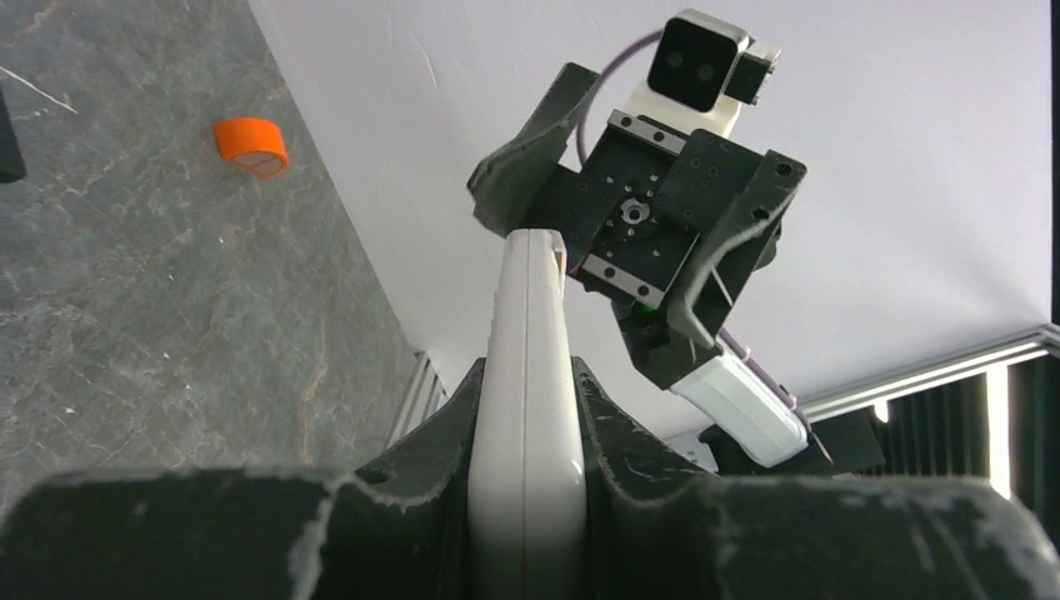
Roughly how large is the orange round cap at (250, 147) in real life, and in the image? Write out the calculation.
Physical span ≈ 5.0 cm
Edge pixels: (250, 116), (250, 173)
Span in the image = 173 - 116 = 57 px
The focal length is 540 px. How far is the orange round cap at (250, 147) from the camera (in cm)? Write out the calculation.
Depth = focal length × physical span / span in the image = 540 × 5.0 / 57 = 47.4 cm
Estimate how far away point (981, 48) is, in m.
0.681
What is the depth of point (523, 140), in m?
0.246
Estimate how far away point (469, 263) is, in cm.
76.9
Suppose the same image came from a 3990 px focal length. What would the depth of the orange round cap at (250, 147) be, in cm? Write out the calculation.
Depth = focal length × physical span / span in the image = 3990 × 5.0 / 57 = 350.0 cm
